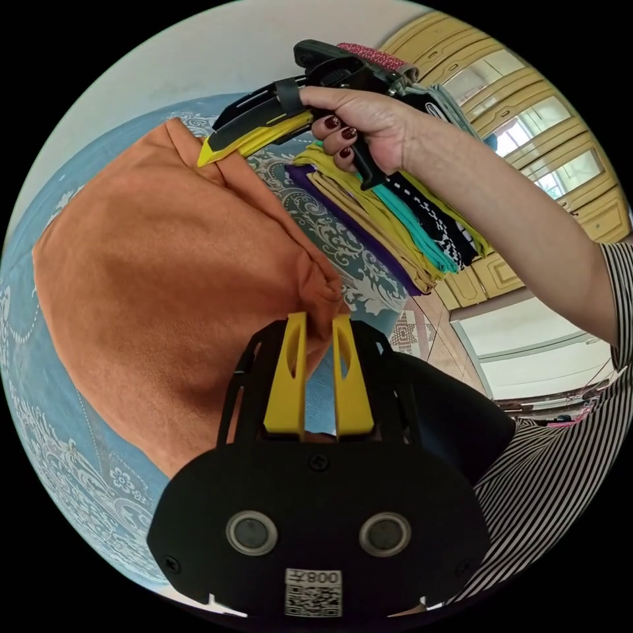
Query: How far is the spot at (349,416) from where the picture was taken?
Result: 6.5 cm
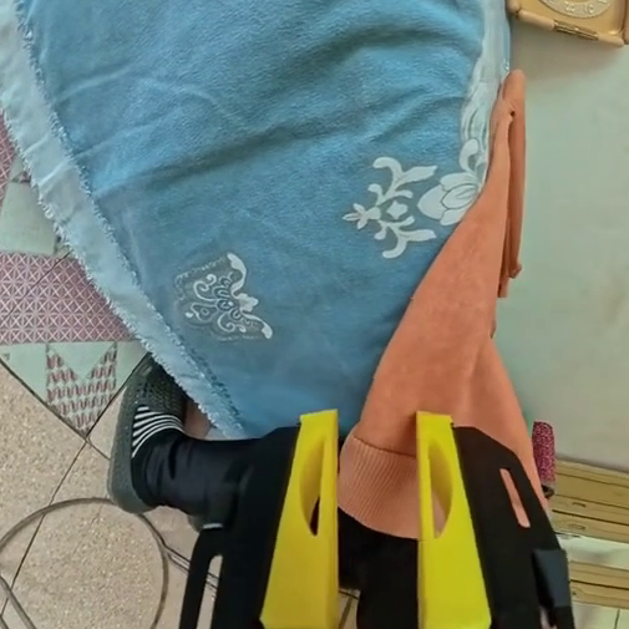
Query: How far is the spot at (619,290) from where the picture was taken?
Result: 100.4 cm
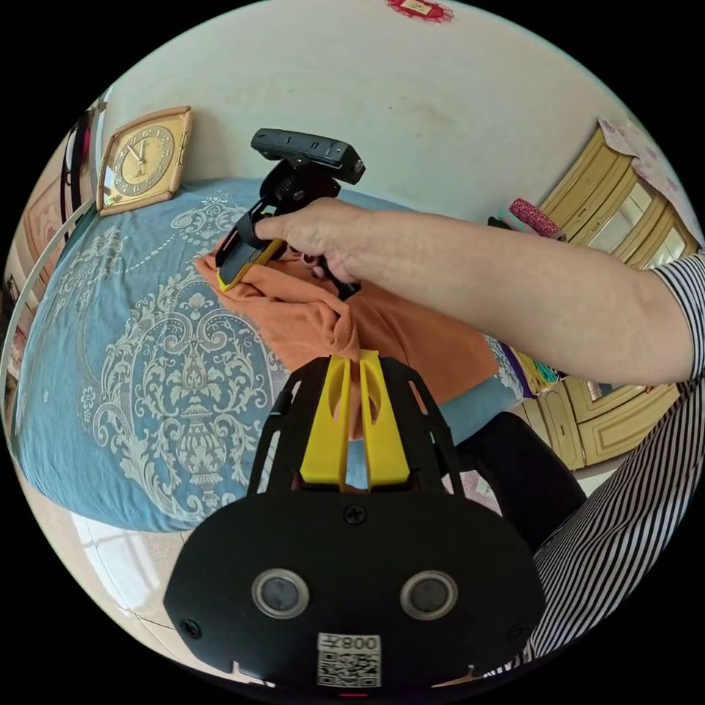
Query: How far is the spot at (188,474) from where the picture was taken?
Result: 18.2 cm
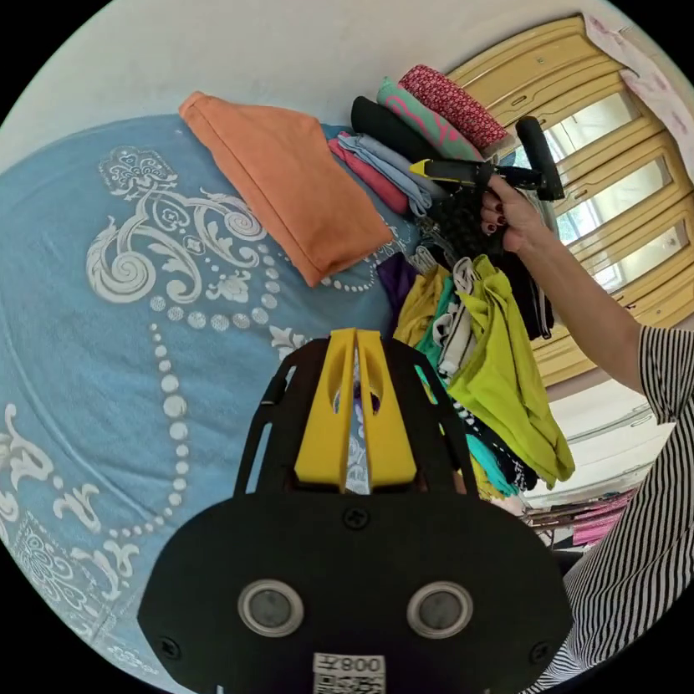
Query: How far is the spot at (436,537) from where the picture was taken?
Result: 4.2 cm
